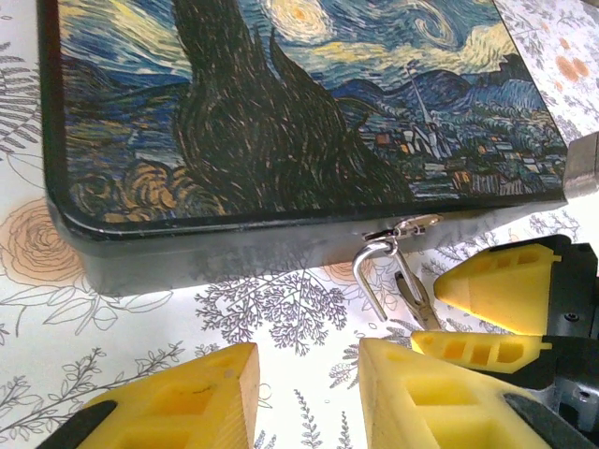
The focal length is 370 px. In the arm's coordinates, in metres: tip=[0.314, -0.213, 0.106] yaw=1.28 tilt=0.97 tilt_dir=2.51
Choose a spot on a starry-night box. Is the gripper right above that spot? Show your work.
Starry-night box: at (281, 113)
Where the gripper would land: (296, 361)
Error right in the picture ≈ -0.008 m
Error up in the picture ≈ 0.081 m
Picture right, in the arm's axes = (cos(yaw), sin(yaw)) = (cos(1.28), sin(1.28)) = (0.287, 0.958)
Picture up, in the arm's axes = (-sin(yaw), cos(yaw)) = (-0.958, 0.287)
Move = error right · picture right + error up · picture up = -0.008 · (0.287, 0.958) + 0.081 · (-0.958, 0.287) = (-0.080, 0.016) m
Target = tip + move = (0.314, -0.213) + (-0.080, 0.016) = (0.234, -0.197) m
Distance to move = √((-0.080)² + 0.016²) = 0.082 m
Lined up (within 0.02 m)? 0.082 ≥ 0.02, so no
